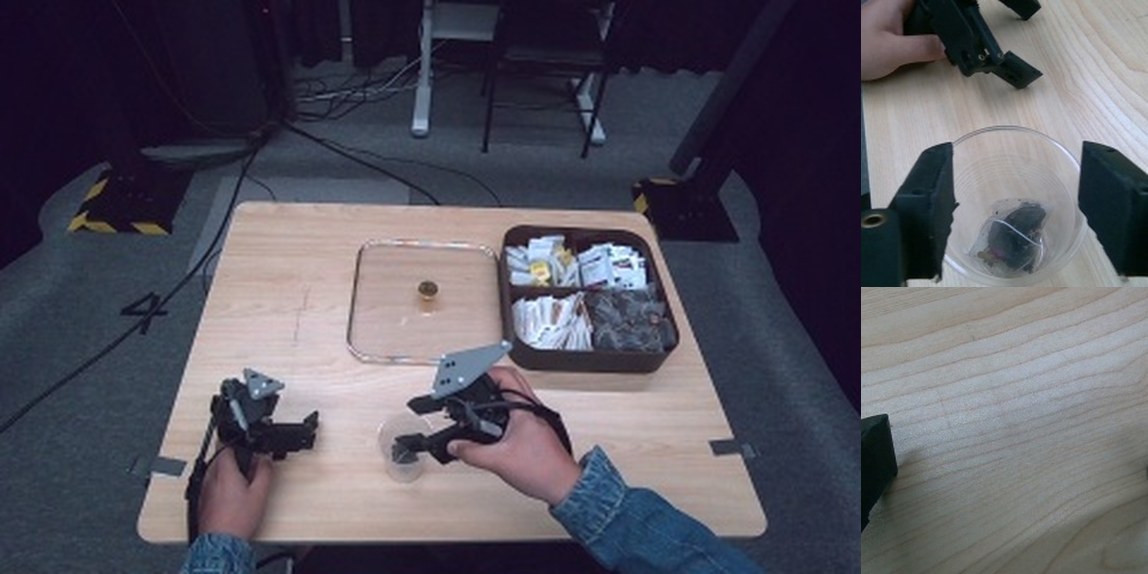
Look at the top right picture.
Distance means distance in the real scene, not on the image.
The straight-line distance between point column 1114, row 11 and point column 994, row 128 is 19.5 cm.
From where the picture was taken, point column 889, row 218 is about 6.6 cm away.
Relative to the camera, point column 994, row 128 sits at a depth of 23.2 cm.
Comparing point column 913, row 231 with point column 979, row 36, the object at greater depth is point column 979, row 36.
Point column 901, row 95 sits 27.3 cm from the camera.
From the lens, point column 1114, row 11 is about 31.4 cm away.
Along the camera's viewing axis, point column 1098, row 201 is 9.1 cm out.
